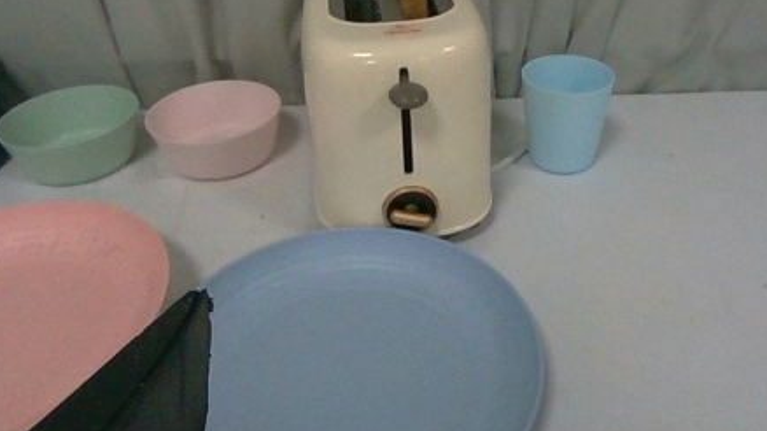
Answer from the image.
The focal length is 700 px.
Gripper frame: the blue plate at column 380, row 370's up/down offset from the tool axis? In inches, please. Return JSON. Positive means up. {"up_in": -10.0}
What's the distance from my viewpoint to the blue plate at column 380, row 370? In inches, please. Return JSON. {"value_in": 16.2}
How far left or right should I steer the arm to line up with the blue plate at column 380, row 370? In inches, please. Return JSON. Positive means right. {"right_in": -1.0}
